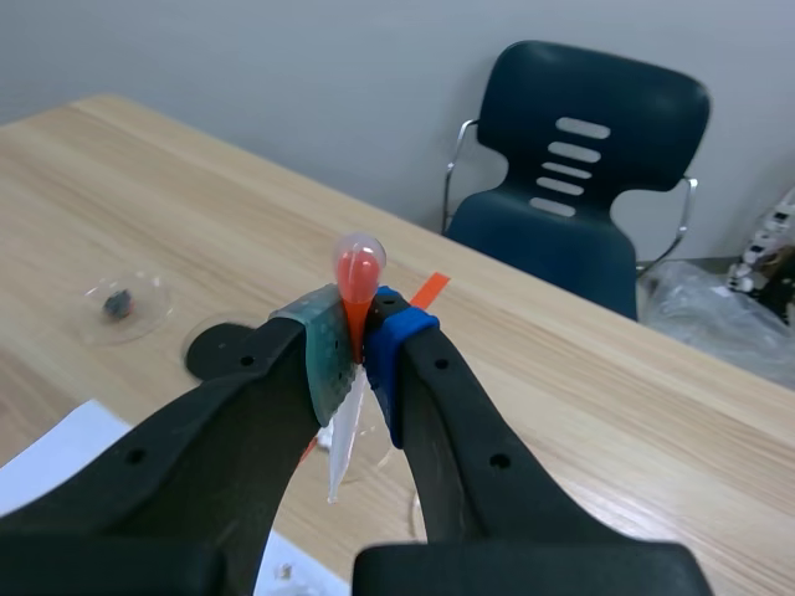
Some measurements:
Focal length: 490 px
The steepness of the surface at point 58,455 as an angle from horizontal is 1 degree.
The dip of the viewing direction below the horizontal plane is 46 degrees.
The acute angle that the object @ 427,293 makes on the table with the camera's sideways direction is 58 degrees.
